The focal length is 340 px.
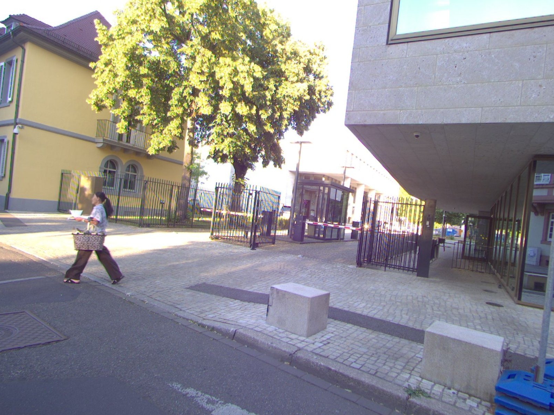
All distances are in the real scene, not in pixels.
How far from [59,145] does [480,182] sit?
19.2 m

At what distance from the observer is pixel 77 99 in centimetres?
1882

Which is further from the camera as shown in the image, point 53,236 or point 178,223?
point 178,223

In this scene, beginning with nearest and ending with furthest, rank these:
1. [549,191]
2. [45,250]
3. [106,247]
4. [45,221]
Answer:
[106,247] < [45,250] < [45,221] < [549,191]

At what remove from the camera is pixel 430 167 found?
30.3 feet

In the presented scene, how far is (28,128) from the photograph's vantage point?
1692cm

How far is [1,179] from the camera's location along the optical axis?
58.0 ft

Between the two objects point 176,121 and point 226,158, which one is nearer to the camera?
point 176,121

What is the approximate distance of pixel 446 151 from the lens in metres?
7.22

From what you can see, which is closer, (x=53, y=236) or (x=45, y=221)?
(x=53, y=236)

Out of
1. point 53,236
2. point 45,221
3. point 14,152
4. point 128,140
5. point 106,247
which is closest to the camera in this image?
point 106,247

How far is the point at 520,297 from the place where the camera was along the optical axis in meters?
6.50

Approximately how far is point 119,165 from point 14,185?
559 centimetres

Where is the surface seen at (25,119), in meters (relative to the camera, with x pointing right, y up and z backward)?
(-11.66, 3.93, -16.83)

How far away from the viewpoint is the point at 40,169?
1752cm

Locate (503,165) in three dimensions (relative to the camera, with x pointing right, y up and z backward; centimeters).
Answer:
(541, 96, -784)

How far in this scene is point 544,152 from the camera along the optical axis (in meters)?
6.28

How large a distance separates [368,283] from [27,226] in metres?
12.1

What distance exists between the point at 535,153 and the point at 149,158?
21214 mm

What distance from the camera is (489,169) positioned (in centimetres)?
850

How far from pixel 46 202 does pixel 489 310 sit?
19.5 meters

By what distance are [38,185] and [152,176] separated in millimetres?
6886

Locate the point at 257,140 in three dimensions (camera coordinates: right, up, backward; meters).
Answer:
(-1.23, 4.09, -22.05)
